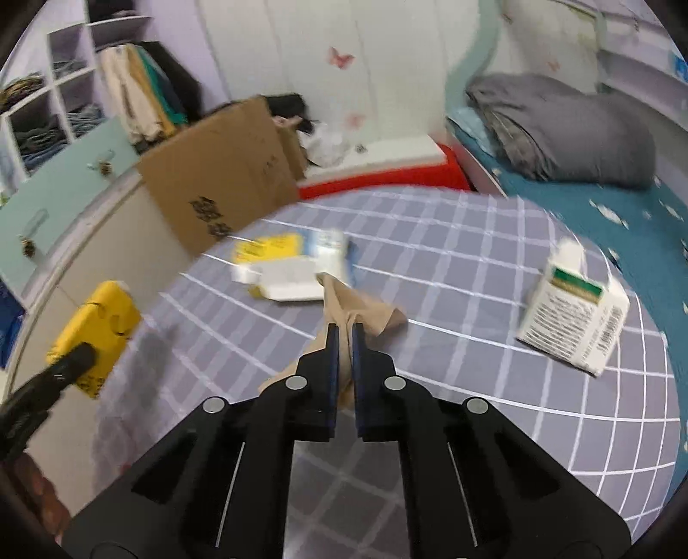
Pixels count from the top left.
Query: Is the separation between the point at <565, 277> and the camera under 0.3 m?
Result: yes
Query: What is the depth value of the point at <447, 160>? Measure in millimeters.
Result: around 1067 mm
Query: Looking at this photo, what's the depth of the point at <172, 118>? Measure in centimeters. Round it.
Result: around 79 cm
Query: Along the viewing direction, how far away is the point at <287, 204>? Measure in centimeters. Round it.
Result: around 96 cm
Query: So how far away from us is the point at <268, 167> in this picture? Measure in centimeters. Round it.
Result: around 83 cm
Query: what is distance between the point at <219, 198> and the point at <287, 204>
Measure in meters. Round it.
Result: around 0.26 m
